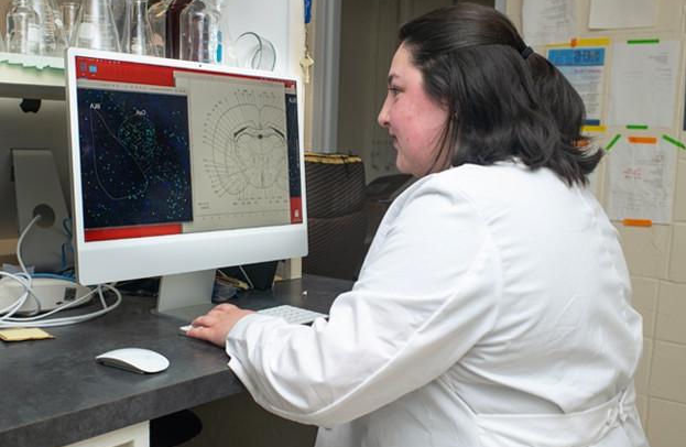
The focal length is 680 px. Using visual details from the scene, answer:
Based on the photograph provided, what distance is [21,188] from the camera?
1.47m

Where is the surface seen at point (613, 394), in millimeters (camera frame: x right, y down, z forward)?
(407, 257, 1031)

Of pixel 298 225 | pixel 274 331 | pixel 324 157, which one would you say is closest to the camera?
pixel 274 331

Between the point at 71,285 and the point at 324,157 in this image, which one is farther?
the point at 324,157

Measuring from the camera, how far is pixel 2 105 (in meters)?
1.46

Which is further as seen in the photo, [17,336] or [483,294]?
[17,336]

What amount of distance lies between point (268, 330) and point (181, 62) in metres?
0.55

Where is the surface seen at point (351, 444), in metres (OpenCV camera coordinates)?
(0.01, 0.35, 1.08)

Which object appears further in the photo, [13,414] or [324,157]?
[324,157]

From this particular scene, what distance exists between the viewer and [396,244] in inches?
35.7

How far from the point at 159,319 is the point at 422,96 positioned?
24.7 inches

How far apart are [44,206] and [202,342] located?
2.01ft

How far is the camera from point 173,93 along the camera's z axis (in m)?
1.25

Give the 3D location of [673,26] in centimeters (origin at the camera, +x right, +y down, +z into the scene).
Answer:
(101, -60, 209)

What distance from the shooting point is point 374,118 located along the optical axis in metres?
5.13

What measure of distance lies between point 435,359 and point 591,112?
5.46ft

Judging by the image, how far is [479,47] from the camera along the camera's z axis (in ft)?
3.40

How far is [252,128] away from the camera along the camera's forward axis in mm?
1398

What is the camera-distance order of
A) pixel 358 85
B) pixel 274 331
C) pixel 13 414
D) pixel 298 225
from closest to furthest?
pixel 13 414
pixel 274 331
pixel 298 225
pixel 358 85

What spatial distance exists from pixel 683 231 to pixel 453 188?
1.51 meters

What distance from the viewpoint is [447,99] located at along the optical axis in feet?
3.42

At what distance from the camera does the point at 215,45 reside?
1509 millimetres

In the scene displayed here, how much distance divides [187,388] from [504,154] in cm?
56
